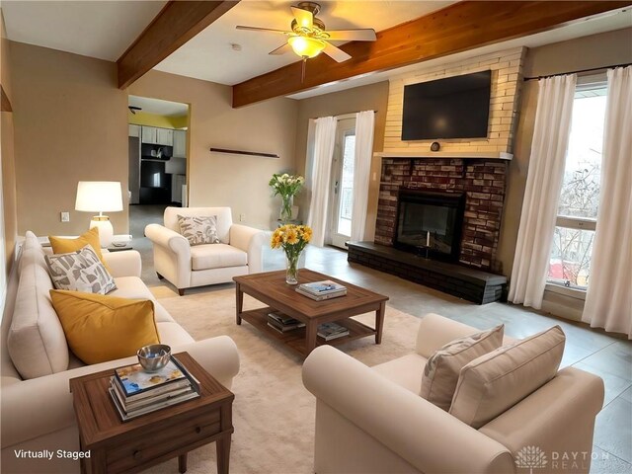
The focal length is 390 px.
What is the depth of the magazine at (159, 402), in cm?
122.9
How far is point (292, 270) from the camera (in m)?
3.172
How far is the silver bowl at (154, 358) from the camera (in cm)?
133.5
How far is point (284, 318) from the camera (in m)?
3.004
